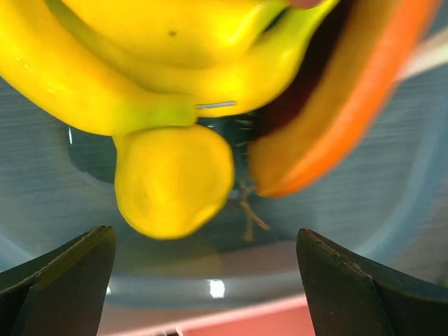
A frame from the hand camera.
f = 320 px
remaining end effector advance to the lemon at (173, 179)?
about 29 mm
Looking down from my wrist, is the lemon at (173, 179) off to my left? Yes or no?
yes
the depth at the carrot at (341, 106)?
about 152 mm
